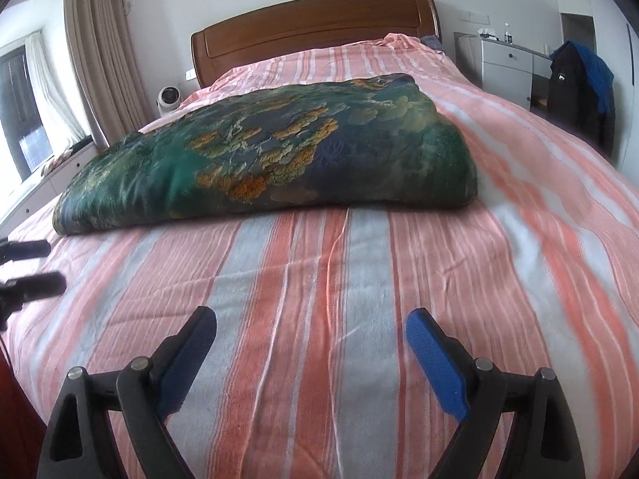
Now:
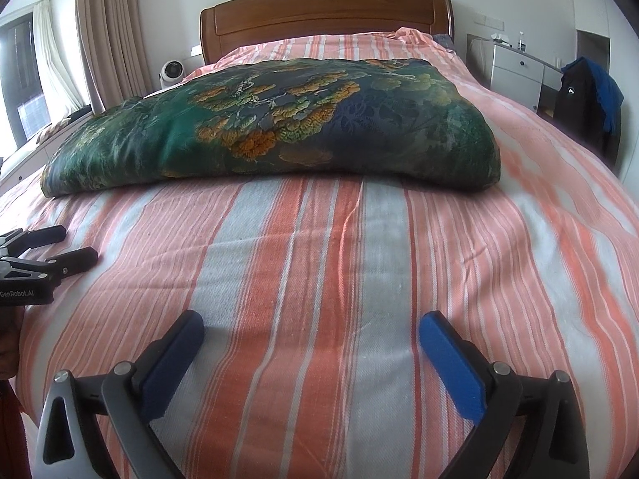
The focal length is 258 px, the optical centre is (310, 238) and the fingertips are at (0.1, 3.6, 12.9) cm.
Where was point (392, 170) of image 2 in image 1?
[374, 199]
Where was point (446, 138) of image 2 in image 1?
[421, 165]
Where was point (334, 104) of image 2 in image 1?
[314, 145]
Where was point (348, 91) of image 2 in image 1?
[327, 130]
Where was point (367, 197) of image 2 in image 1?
[353, 223]
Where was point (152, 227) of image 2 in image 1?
[163, 262]
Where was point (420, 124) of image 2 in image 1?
[395, 155]
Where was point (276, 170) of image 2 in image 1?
[269, 208]
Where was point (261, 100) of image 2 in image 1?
[250, 146]
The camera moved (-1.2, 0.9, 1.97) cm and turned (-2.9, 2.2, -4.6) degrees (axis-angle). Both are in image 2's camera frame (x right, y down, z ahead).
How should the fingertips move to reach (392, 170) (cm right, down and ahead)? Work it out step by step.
Same point in image 1: (374, 199)
Lens distortion: too large to triangulate
Depth ≈ 15.6 cm
Right of the camera ≈ 5.2 cm
Down from the camera ≈ -4.3 cm
From the fingertips = (right, down, depth) - fingertips = (5.2, -4.3, 15.6) - (0.1, 3.6, 12.9) = (5.1, -7.9, 2.7) cm
Between the fingers? no
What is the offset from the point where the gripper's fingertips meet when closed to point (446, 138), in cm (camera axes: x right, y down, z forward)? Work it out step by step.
Same point in image 1: (421, 165)
Lens distortion: too large to triangulate
Depth ≈ 13.7 cm
Right of the camera ≈ 8.5 cm
Down from the camera ≈ -6.3 cm
From the fingertips = (right, down, depth) - fingertips = (8.5, -6.3, 13.7) - (0.1, 3.6, 12.9) = (8.4, -9.9, 0.8) cm
Between the fingers? no
